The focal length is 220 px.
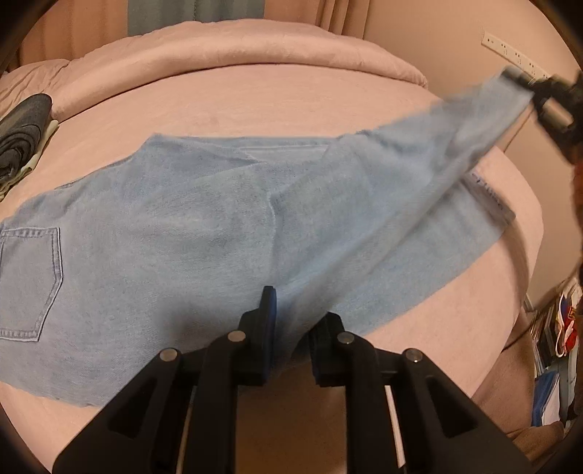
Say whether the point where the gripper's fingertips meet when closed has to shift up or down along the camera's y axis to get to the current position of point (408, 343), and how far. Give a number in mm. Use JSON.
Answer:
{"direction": "down", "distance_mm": 32}

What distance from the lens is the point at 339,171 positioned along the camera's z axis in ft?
0.623

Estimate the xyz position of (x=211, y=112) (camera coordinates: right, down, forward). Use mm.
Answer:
(-105, -163, 247)

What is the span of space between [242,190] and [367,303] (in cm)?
11.8

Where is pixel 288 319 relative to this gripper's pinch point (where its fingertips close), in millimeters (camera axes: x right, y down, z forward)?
(-2, 8, -21)

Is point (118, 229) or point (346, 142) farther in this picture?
point (346, 142)

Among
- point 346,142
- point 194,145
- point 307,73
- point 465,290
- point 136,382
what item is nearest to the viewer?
point 136,382

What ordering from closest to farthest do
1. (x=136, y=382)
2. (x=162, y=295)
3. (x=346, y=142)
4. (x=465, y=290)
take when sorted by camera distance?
1. (x=136, y=382)
2. (x=162, y=295)
3. (x=465, y=290)
4. (x=346, y=142)

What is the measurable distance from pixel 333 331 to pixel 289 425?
0.062 m

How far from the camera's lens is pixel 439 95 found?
2.687ft

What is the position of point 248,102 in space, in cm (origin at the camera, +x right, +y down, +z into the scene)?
(-6.2, -19.3, 27.3)

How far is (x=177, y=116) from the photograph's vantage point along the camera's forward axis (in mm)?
236

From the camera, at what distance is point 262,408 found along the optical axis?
0.088 m

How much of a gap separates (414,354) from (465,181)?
0.285 metres

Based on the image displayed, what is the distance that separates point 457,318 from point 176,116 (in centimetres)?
37.7

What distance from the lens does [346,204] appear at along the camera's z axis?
0.547 feet

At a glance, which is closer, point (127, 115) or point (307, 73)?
point (127, 115)

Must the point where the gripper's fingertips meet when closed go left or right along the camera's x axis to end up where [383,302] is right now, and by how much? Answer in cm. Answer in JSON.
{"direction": "right", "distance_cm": 5.7}

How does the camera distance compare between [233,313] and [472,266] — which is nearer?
[233,313]

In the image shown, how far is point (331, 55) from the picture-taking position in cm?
45.2

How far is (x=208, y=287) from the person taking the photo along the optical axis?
11.8 cm

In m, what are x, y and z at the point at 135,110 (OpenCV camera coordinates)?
(-0.251, -0.203, 0.248)

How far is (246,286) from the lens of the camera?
121 mm

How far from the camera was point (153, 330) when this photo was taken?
3.85 inches

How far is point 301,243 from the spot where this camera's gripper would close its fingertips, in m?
0.033

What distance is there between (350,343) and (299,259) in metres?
0.071

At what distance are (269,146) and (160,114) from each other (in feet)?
0.622
